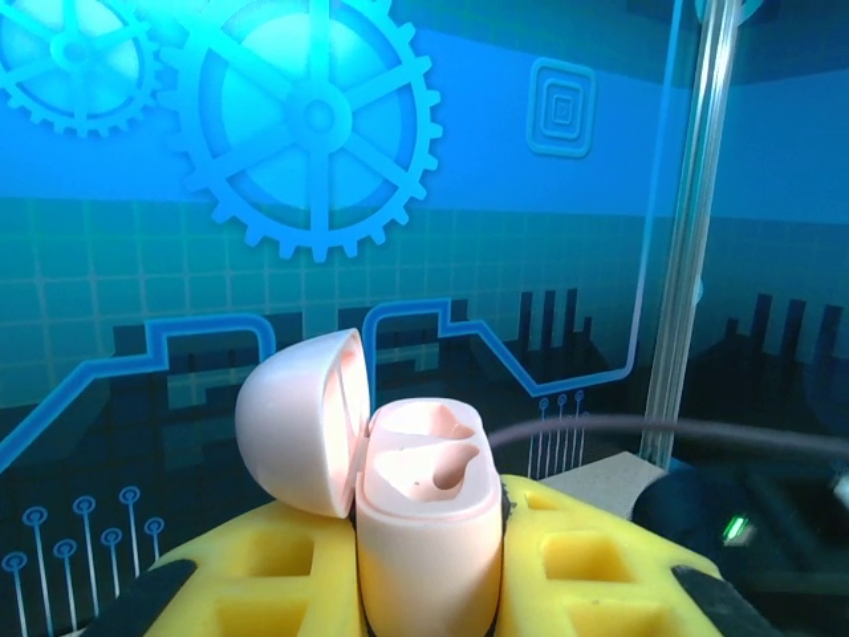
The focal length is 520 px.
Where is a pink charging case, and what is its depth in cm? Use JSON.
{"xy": [427, 531], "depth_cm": 6.1}
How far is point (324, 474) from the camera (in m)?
0.065
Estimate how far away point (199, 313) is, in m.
0.496
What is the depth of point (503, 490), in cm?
7.9
